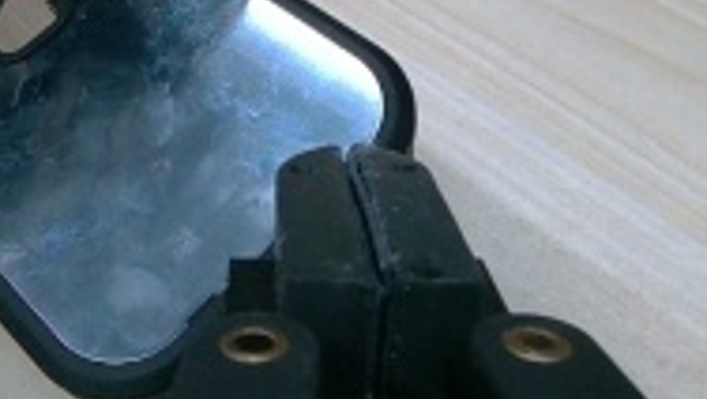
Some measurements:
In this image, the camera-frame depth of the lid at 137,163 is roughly 5.1in.
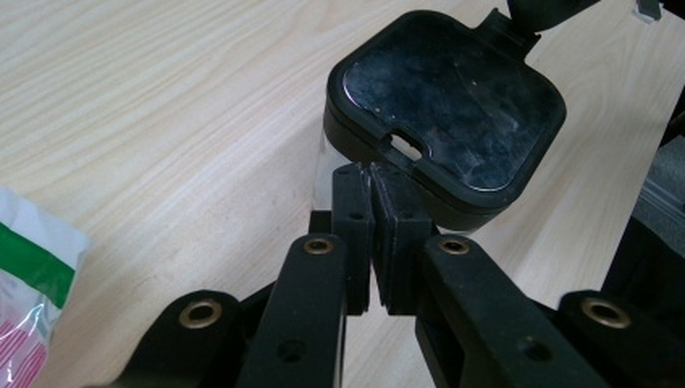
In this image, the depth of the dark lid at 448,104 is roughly 4.7in.
